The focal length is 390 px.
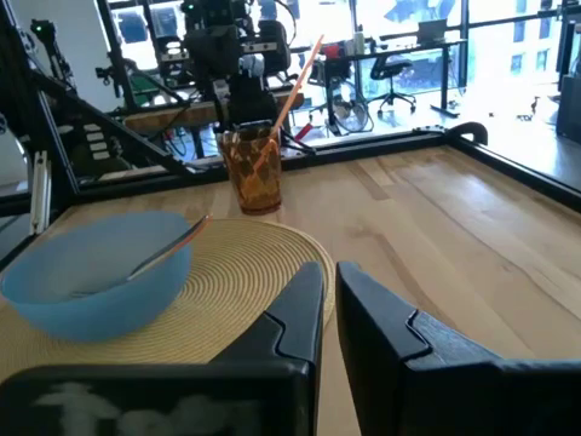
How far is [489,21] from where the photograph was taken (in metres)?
4.154

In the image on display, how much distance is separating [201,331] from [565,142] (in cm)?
363.6

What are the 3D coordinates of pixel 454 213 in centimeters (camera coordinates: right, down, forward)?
(20.8, -0.5, 49.4)

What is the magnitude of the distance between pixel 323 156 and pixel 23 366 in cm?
55.2

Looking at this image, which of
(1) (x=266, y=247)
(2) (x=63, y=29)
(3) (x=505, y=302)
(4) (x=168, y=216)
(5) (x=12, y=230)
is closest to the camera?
(3) (x=505, y=302)

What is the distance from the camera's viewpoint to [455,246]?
423 millimetres

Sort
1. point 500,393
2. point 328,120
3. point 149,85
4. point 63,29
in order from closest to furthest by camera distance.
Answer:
point 500,393 < point 149,85 < point 63,29 < point 328,120

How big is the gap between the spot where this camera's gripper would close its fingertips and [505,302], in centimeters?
28.7

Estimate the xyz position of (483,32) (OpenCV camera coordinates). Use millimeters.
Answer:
(2114, -2033, 4225)

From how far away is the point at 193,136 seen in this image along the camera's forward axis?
1.924 meters

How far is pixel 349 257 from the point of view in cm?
43.6

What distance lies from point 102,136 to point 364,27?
10.850ft

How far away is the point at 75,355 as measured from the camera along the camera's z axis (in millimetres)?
348

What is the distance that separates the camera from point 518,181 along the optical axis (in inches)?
21.82

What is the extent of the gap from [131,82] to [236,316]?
1987 mm

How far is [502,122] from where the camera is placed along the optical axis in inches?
150.65

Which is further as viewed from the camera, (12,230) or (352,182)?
(12,230)

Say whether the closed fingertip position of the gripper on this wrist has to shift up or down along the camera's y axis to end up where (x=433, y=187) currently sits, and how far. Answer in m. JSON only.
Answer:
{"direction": "up", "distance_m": 0.064}

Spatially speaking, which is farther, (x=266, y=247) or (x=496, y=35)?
(x=496, y=35)

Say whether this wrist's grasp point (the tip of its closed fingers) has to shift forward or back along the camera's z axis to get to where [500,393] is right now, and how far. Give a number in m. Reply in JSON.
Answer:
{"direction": "back", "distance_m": 0.070}

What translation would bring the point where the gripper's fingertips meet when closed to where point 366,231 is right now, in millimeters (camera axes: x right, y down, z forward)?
(80, -1, 374)

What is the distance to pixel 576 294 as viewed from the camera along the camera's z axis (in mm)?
327

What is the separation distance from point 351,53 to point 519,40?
1.915m

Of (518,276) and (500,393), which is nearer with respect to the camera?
(500,393)

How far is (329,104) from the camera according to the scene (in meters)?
4.106

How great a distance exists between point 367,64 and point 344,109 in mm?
560

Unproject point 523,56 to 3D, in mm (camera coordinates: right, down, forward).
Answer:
(2583, -1790, 4265)
